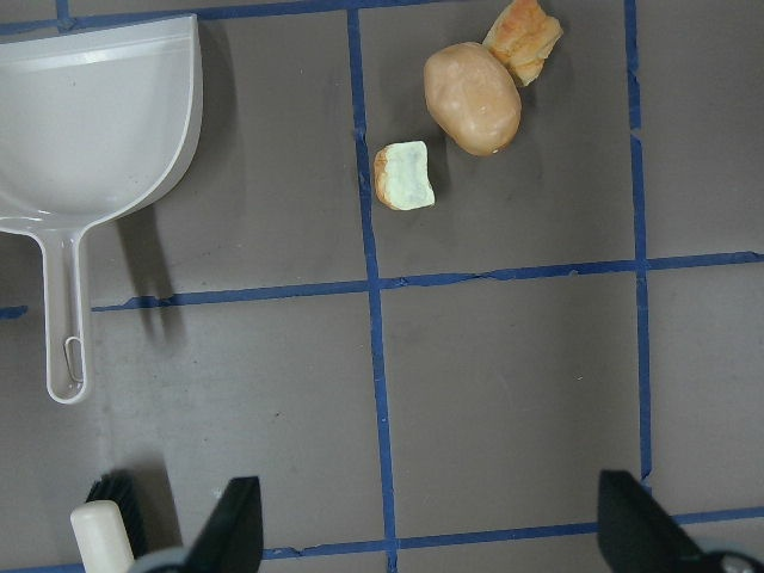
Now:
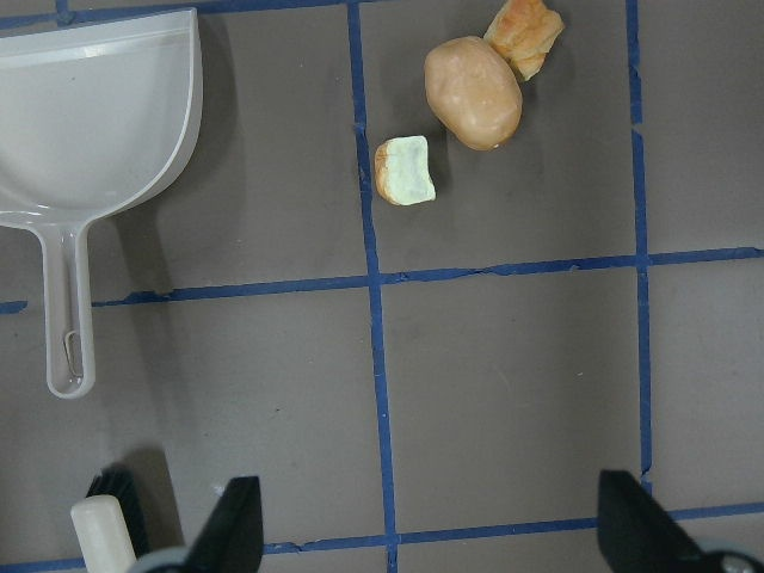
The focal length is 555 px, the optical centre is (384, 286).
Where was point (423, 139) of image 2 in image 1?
[422, 144]
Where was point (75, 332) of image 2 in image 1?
[75, 337]
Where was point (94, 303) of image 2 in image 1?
[94, 308]
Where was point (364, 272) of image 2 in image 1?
[364, 277]
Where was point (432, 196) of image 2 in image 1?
[432, 201]
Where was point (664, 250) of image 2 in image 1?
[663, 254]
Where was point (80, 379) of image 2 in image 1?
[80, 384]
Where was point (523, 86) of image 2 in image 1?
[522, 91]
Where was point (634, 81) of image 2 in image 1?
[633, 87]
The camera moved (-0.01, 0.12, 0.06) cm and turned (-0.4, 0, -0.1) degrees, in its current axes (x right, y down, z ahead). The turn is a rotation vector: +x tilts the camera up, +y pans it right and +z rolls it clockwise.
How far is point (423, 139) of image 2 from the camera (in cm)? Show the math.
Same point in image 1: (422, 144)
Lens distortion: small
Corrected for the turn = (422, 144) rotated by (0.4, 0, 0.1) degrees = (422, 140)
Parallax in x = 422 - 423 = -1 px, too small to triangulate
Depth ≈ 44.6 cm
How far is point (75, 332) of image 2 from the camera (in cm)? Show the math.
Same point in image 1: (75, 337)
Lens distortion: small
Corrected for the turn = (75, 337) rotated by (0.4, 0, 0.1) degrees = (75, 333)
Parallax in y = 333 - 332 = 1 px, too small to triangulate
Depth ≈ 40.4 cm
